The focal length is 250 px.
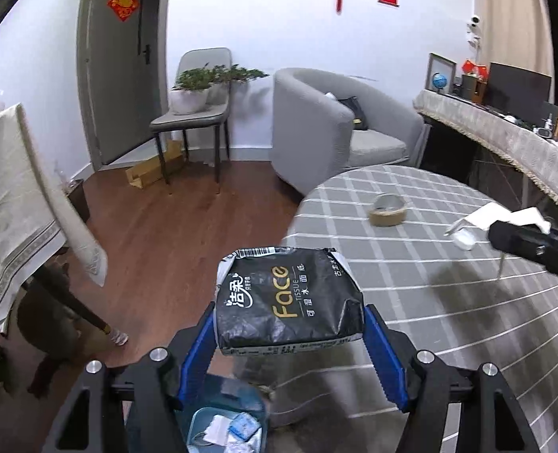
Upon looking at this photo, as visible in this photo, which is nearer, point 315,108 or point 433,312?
point 433,312

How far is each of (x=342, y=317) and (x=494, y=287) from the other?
0.210 m

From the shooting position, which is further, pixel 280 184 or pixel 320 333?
pixel 280 184

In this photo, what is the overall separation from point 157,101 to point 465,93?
2.865 m

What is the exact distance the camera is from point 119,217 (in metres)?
1.131

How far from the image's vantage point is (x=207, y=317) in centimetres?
9.7

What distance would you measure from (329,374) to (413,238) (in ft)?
0.577

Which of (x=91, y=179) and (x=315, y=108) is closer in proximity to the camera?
(x=315, y=108)

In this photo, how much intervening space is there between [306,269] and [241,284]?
0.034 m

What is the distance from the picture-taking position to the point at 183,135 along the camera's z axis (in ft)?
4.813

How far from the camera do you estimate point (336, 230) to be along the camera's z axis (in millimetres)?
239

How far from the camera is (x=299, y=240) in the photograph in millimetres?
224

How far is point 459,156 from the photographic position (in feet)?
4.280

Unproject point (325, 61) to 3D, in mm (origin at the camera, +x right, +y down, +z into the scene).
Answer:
(274, -1046, 1261)

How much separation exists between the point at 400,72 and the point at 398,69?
2.3 centimetres

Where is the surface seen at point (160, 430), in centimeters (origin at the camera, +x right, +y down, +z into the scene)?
(-3.1, 5.0, 3.9)

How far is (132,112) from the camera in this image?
1920 mm

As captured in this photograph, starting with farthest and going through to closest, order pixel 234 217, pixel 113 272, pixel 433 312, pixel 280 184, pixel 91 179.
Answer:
pixel 91 179
pixel 280 184
pixel 234 217
pixel 113 272
pixel 433 312

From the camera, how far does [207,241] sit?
99.4 centimetres

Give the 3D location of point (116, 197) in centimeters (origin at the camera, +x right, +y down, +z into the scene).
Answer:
(-104.5, -20.4, 130.7)

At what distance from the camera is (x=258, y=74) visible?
3.919 ft

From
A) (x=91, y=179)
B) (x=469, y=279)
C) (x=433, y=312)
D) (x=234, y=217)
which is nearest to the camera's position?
(x=433, y=312)

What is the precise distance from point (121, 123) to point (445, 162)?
274.2 centimetres
